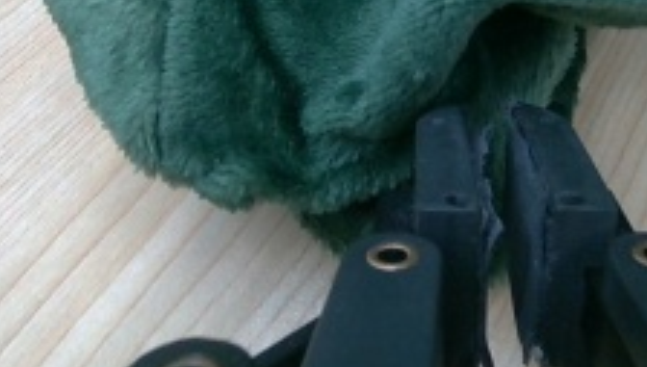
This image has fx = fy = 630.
Between the spot at pixel x=446, y=143 and the spot at pixel x=160, y=36, the more distant from the lens is the spot at pixel x=160, y=36.
The spot at pixel x=443, y=79 is at a depth of 9.2 cm.
The spot at pixel x=56, y=102 has a depth from the camera of 18.7 cm.
